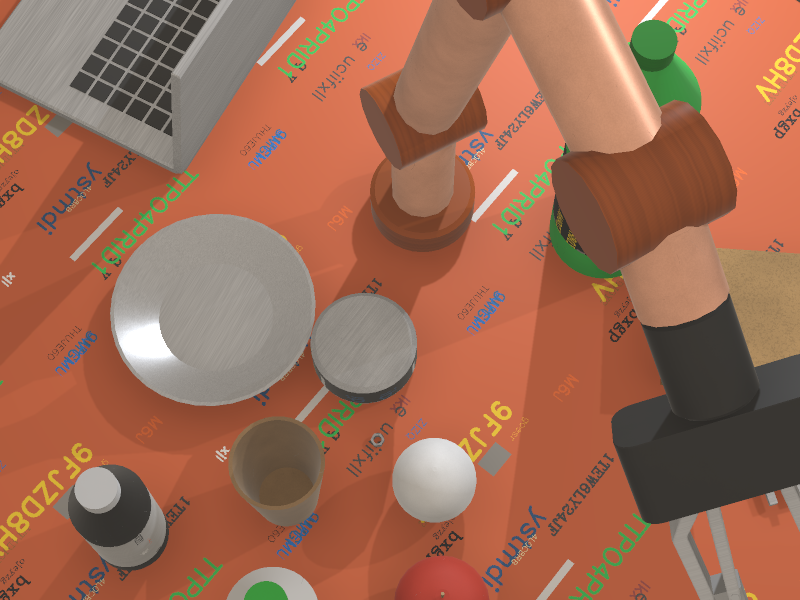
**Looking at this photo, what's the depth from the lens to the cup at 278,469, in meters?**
1.23 m.

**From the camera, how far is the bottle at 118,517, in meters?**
1.10 m.

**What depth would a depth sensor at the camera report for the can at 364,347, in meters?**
1.24 m.

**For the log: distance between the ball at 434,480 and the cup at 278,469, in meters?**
0.14 m.

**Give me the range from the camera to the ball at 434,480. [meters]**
1.17 m.

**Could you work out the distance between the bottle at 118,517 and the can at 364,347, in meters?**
0.25 m.

